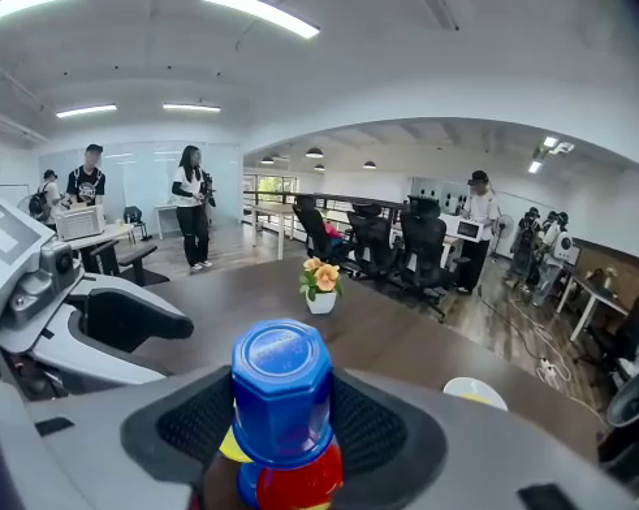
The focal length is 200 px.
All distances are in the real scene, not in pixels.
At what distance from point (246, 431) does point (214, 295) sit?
53.5 centimetres

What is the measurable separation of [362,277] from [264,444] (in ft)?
7.90

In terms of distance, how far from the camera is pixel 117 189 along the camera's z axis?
297.9 cm

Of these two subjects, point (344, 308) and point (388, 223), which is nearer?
point (344, 308)

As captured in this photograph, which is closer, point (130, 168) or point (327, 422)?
point (327, 422)

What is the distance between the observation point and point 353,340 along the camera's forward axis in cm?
43.2

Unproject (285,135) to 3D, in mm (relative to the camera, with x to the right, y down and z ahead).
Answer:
(-636, -2521, 3809)

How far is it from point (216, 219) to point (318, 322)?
202.95 inches

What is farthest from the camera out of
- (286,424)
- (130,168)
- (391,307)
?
(130,168)

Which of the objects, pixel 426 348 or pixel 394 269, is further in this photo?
pixel 394 269

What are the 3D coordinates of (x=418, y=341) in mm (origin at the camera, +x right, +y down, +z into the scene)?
(253, 208, 447)

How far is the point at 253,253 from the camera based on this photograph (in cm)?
322.5

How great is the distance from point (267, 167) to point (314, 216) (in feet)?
14.05

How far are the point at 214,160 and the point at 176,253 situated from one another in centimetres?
280.8

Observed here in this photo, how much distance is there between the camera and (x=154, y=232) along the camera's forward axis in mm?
3713

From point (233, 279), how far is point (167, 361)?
391 mm

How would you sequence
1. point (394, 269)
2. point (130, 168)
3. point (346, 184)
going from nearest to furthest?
point (394, 269), point (130, 168), point (346, 184)

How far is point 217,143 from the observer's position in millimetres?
4310

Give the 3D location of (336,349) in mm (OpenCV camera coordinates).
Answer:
(41, 202, 398)

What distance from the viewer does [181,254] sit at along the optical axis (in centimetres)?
291.1

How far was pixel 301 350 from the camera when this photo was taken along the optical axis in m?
0.09

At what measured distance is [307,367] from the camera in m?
0.08

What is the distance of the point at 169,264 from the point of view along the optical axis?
2478 mm
